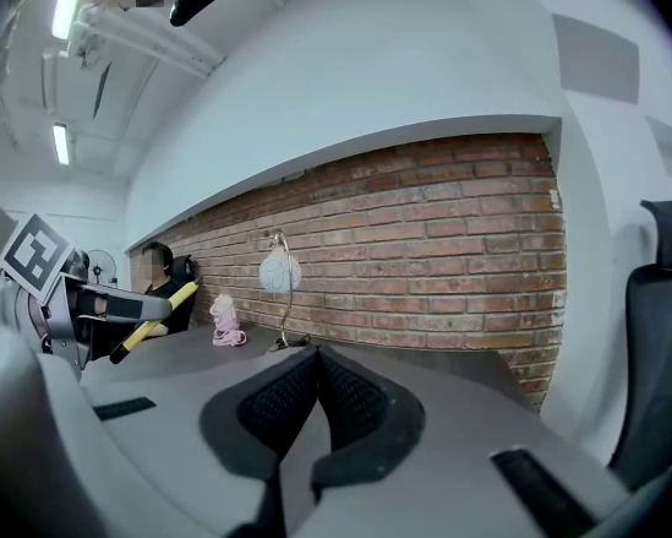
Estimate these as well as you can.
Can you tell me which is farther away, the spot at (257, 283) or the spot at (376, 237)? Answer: That would be the spot at (257, 283).
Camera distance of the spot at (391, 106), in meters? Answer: Somewhere near 0.415 m.
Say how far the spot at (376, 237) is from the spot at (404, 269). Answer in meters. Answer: 0.139 m or so.
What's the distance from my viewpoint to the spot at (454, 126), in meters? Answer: 0.395 m, roughly.
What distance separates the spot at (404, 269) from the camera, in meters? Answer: That's 0.576 m.
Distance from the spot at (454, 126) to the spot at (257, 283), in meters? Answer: It comes to 0.969 m.
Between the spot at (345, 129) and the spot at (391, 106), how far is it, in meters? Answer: I'd say 0.152 m.
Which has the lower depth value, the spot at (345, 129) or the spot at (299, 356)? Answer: The spot at (299, 356) is nearer the lens.
